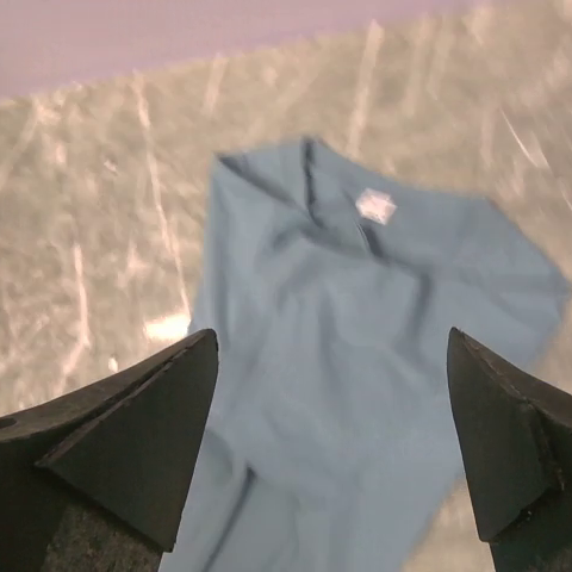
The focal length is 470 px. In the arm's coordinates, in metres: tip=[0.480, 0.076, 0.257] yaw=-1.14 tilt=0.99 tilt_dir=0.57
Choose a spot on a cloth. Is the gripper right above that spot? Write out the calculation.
Cloth: at (343, 271)
Going straight down, the gripper lands at: (408, 335)
Gap right in the image ≈ -0.054 m
Gap up in the image ≈ 0.055 m
Image right, in the arm's axes = (cos(yaw), sin(yaw)) = (cos(-1.14), sin(-1.14)) = (0.418, -0.909)
Image up, in the arm's axes = (-sin(yaw), cos(yaw)) = (0.909, 0.418)
Move = gap right · image right + gap up · image up = -0.054 · (0.418, -0.909) + 0.055 · (0.909, 0.418) = (0.027, 0.072) m
Goal = tip + move = (0.480, 0.076) + (0.027, 0.072) = (0.507, 0.148) m
Length of the move = √(0.027² + 0.072²) = 0.077 m
Lined up (within 0.02 m)? 0.077 ≥ 0.02, so no
